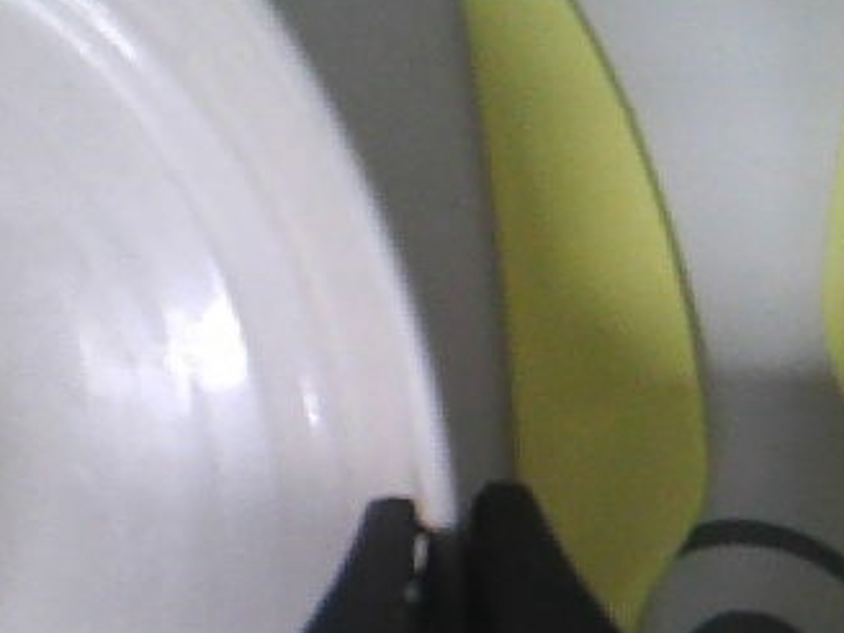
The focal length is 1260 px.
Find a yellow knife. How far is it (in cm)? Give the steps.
Location: (595, 297)
Endpoints: (505, 297), (684, 277)
Size in the image = sqrt((684 - 505)^2 + (297 - 277)^2) = 180 px
True size ≈ 2.1 cm
Depth = focal length * true size / size in the image = 1260 * 2.1 / 180 = 14.7 cm
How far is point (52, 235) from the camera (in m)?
0.15
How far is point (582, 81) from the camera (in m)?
0.15
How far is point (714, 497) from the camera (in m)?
0.14
